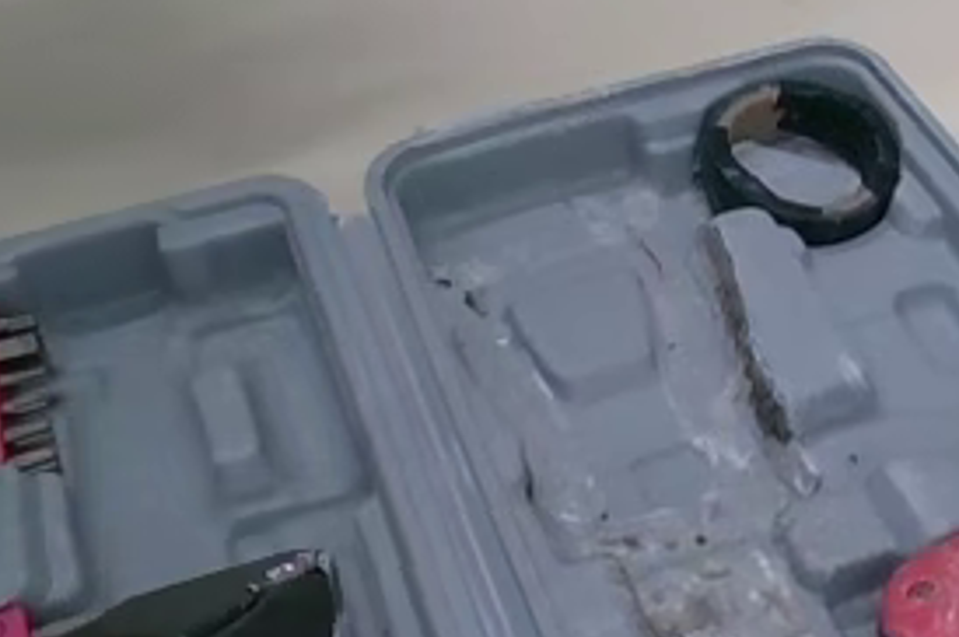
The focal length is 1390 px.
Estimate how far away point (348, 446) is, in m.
0.255
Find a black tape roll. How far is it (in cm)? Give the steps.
Location: (817, 113)
Edges: (701, 125), (893, 190)
Size in pixels = √((893 - 701)² + (190 - 125)²) = 203 px
True size ≈ 4.4 cm
Distance from the camera = focal length × true size / size in pixels = 1390 × 4.4 / 203 = 30.1 cm
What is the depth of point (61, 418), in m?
0.266
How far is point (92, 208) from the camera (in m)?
0.316
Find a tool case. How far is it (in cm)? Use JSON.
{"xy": [481, 386], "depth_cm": 26.8}
